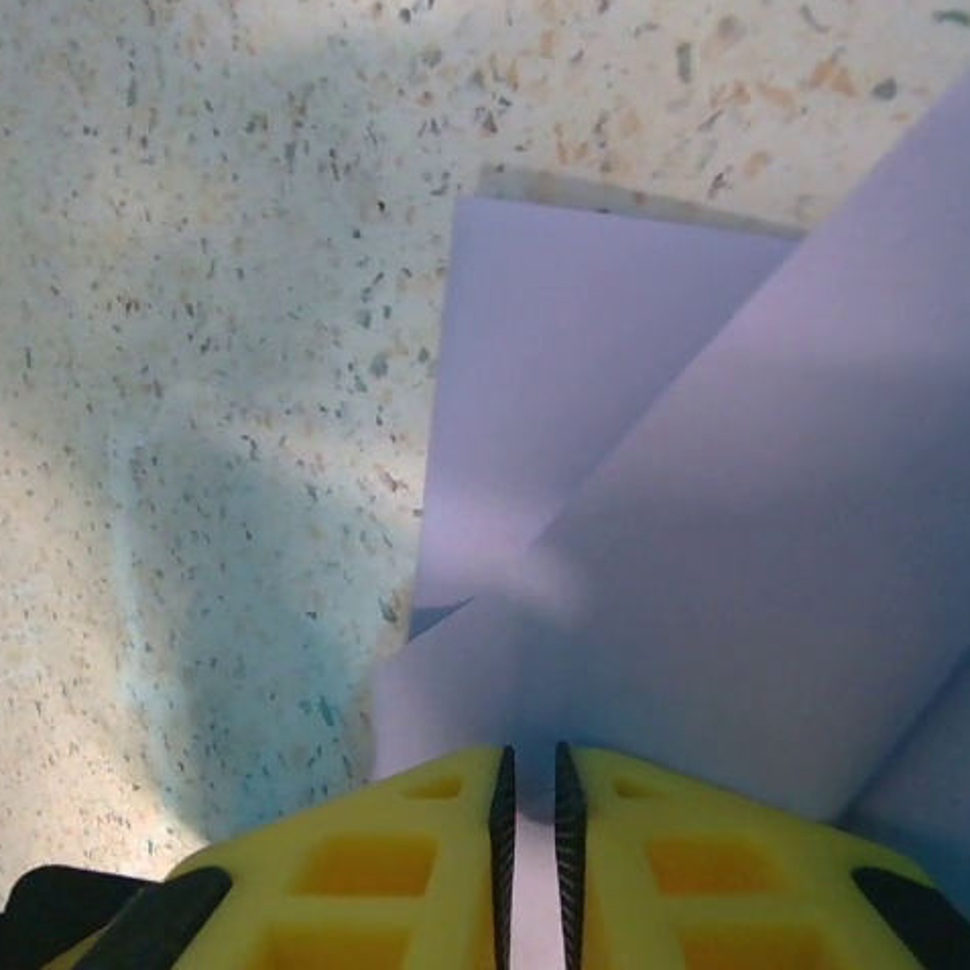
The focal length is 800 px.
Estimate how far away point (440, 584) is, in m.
0.107
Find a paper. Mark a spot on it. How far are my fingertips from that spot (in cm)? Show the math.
Where the fingertips would meet: pixel (537, 785), depth ≈ 9.3 cm
Paper: pixel (763, 582), depth ≈ 7.5 cm
Ahead = object depth - fingertip depth = 7.5 - 9.3 = -1.8 cm
Right of the fingertips ≈ 2.1 cm
Down from the fingertips ≈ -2.6 cm
Distance = √(ahead² + right² + down²) = √((-1.8)² + 2.1² + (-2.6)²) = 3.8 cm
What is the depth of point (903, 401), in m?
0.065
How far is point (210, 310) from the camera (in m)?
0.138
